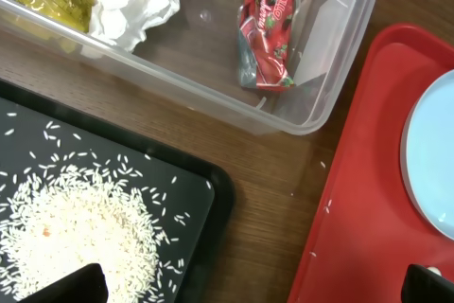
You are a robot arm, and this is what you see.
> Quick one: lateral offset from the jaws to the white tissue at (x=122, y=18) in centimeters?
left: 9.3
> sideways + vertical offset from gripper axis to the red wrapper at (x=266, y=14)
Use centimeters.
right: 0.8 and up: 7.7
> vertical gripper-frame offset to the white tissue at (x=122, y=18) in centimeters?
up: 7.5
